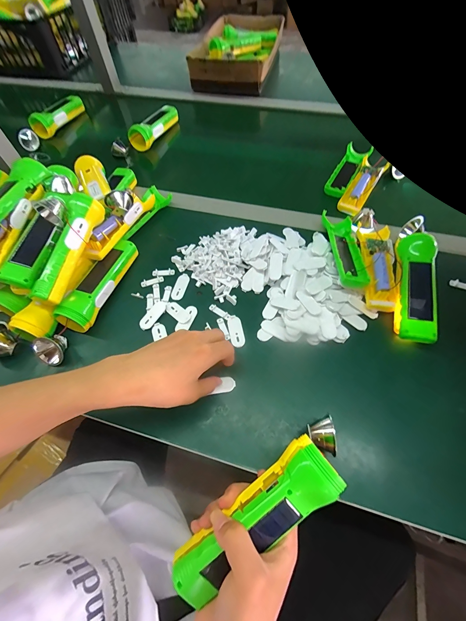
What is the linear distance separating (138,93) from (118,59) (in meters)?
0.500

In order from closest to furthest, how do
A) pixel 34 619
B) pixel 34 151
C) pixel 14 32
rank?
pixel 34 619
pixel 34 151
pixel 14 32

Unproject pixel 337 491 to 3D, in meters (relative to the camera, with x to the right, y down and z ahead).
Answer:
(0.088, 0.153, 0.225)

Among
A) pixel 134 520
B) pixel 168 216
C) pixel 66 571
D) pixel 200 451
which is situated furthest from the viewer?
pixel 168 216

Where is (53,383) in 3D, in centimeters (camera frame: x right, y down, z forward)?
(-17.6, 7.2, 26.2)

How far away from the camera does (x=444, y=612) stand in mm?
743

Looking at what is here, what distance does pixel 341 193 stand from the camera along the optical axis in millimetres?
539

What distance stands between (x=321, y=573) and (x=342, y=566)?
1.29 inches

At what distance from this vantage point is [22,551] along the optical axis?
231mm

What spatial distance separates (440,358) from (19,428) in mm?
503

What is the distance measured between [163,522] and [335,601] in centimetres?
27.5

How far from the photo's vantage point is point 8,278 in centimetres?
34.9

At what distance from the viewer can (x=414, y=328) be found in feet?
1.144

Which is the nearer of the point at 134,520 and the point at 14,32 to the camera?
the point at 134,520

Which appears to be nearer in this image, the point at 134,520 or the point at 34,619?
the point at 34,619

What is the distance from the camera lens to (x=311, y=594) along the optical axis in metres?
0.388

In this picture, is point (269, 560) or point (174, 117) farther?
point (174, 117)

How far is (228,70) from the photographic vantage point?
76.7 centimetres

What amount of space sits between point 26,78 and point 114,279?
45.85 inches

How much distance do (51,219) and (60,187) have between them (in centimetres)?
7.3

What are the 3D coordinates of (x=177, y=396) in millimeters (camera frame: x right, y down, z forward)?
(-56, 87, 271)

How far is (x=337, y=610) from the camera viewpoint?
38.4 cm

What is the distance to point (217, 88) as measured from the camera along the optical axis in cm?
81.8
